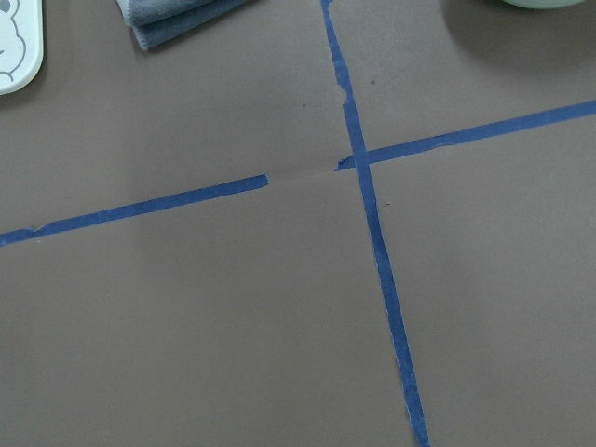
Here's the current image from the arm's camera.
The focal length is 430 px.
Input: Quick check: how far is the surface at (x=496, y=327) from the surface at (x=258, y=276)?
Output: Roughly 170 mm.
Input: how far the surface at (x=575, y=321) from the surface at (x=4, y=150)
Output: Roughly 459 mm.
Input: Could you estimate how far the surface at (x=496, y=327) is from the camera?
Output: Roughly 293 mm.
Input: Tell me the distance between the camera and the surface at (x=575, y=321).
Output: Roughly 287 mm.
Input: What distance separates the surface at (x=403, y=242) from the camera?
Output: Roughly 309 mm.
